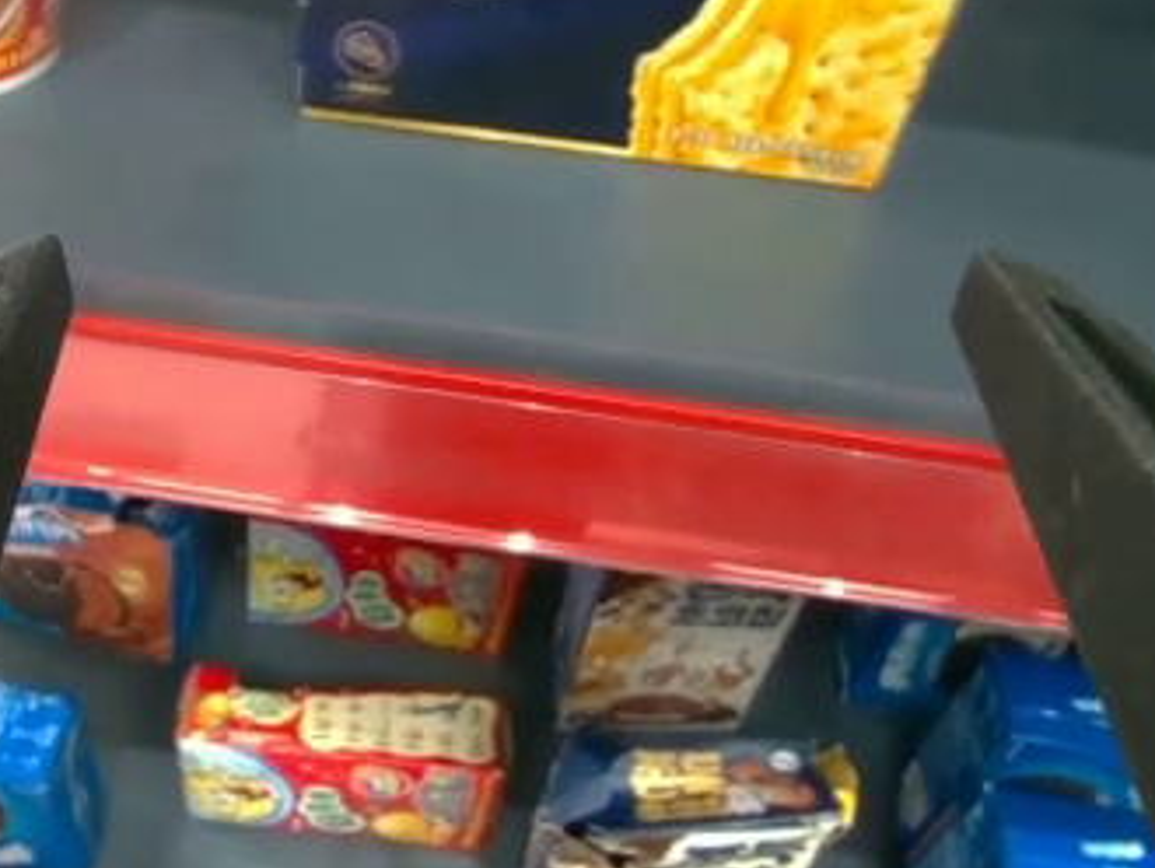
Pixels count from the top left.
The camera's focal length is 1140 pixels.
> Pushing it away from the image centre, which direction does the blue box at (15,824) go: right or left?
left
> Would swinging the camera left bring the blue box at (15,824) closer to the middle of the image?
yes
